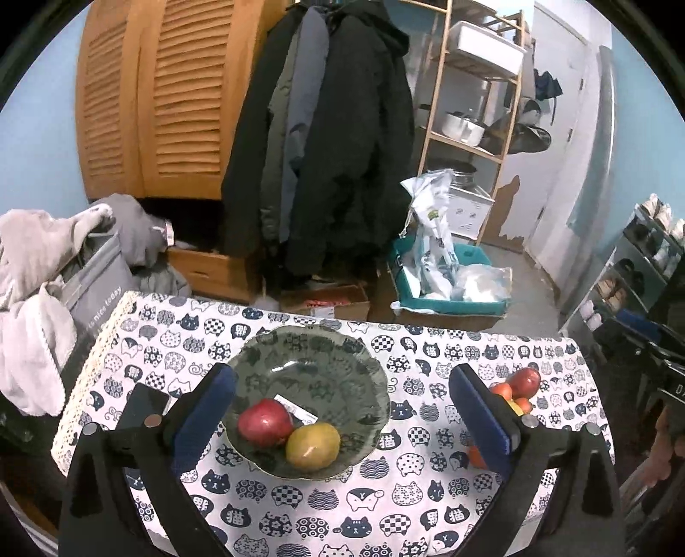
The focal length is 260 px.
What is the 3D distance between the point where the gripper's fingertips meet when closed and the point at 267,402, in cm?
23.4

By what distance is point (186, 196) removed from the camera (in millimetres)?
672

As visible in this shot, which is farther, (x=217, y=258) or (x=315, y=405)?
(x=217, y=258)

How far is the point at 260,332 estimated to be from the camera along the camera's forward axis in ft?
1.455

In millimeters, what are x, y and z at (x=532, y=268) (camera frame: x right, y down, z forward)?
(1475, -156, 1628)

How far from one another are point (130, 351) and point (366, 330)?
45.2 cm

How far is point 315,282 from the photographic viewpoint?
974mm

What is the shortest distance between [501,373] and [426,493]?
31.5cm

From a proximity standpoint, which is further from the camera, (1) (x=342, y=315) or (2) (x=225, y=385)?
(1) (x=342, y=315)

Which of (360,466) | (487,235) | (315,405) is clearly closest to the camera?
(360,466)

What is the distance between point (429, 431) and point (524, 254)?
2.005 m

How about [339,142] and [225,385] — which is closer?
[225,385]

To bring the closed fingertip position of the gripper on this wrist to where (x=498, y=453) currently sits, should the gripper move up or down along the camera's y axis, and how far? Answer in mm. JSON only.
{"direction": "down", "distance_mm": 17}

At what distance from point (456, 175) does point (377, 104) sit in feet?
1.538

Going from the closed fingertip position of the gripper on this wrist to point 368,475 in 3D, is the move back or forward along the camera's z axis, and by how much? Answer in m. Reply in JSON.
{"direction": "forward", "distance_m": 0.164}

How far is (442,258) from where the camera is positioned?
66.2 cm

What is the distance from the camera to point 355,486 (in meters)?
0.284

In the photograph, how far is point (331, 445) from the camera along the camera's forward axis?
286 mm

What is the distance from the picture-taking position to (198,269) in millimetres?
851

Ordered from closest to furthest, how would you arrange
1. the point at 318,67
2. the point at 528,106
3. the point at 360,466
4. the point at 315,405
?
the point at 360,466, the point at 315,405, the point at 318,67, the point at 528,106

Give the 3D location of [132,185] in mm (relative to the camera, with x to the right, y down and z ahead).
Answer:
(-704, -351, 629)

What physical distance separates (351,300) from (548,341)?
631mm

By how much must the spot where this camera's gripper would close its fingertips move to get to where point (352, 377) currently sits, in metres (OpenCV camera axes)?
(0.020, 0.110, 0.283)

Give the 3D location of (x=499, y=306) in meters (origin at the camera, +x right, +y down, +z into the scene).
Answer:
(0.453, 0.048, 0.649)

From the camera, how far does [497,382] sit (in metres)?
0.443

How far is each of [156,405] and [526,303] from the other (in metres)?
1.723

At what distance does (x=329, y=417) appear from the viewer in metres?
0.366
